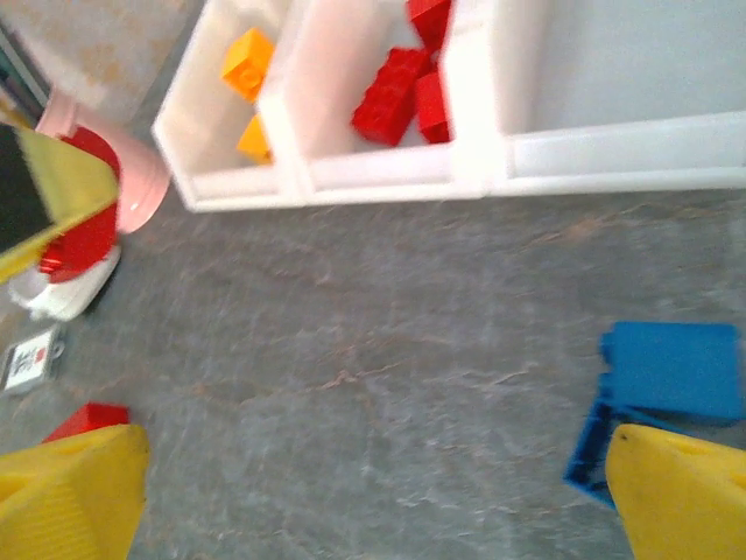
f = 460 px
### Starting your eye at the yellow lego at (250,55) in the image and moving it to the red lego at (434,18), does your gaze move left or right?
Right

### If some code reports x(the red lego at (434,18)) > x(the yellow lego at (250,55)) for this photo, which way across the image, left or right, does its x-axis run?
Right

